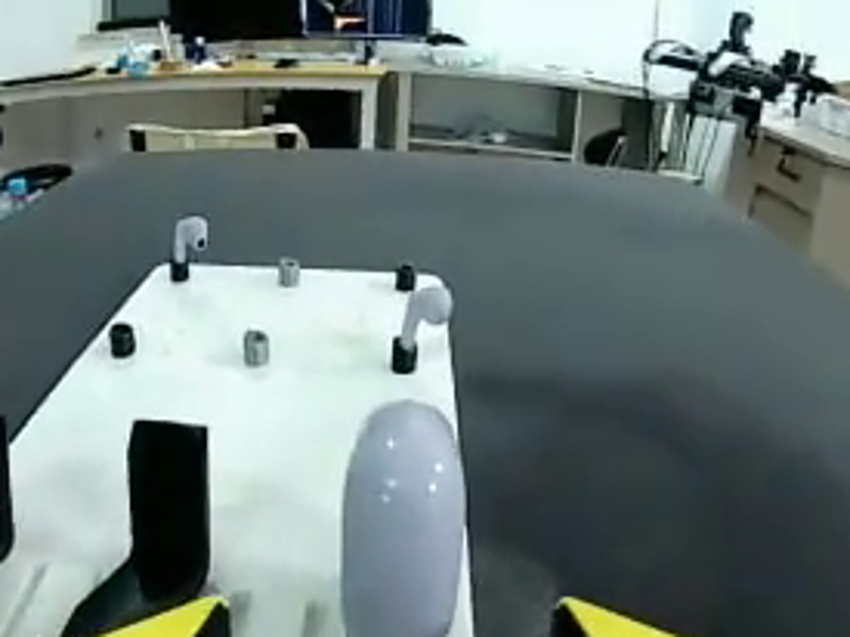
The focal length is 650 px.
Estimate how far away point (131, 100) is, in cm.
261.6
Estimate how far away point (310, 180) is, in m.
0.549
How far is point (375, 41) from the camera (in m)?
2.339
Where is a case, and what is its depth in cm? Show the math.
Pixel: (403, 524)
Endpoints: (341, 531), (465, 531)
Span in the image = 465 - 341 = 124 px
Physical span ~ 2.3 cm
Distance from the camera = focal length * physical span / span in the image = 650 * 2.3 / 124 = 12.1 cm
